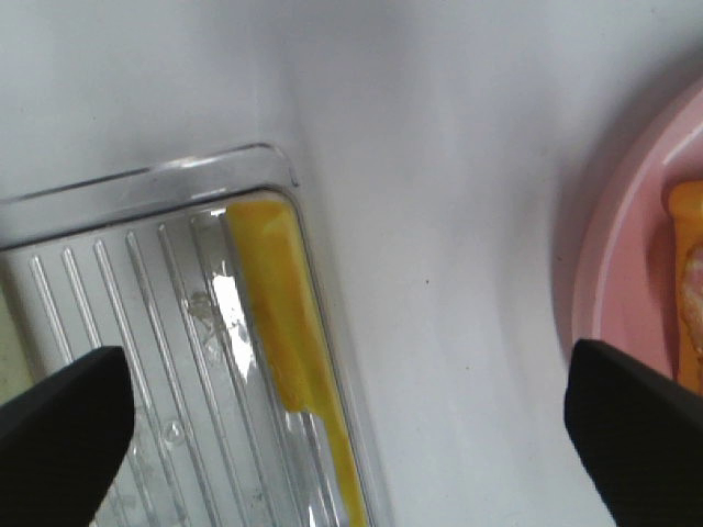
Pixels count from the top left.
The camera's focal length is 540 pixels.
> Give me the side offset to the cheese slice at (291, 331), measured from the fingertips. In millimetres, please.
Left: 20 millimetres
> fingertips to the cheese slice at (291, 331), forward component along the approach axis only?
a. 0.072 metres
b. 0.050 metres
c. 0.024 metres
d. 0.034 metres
a
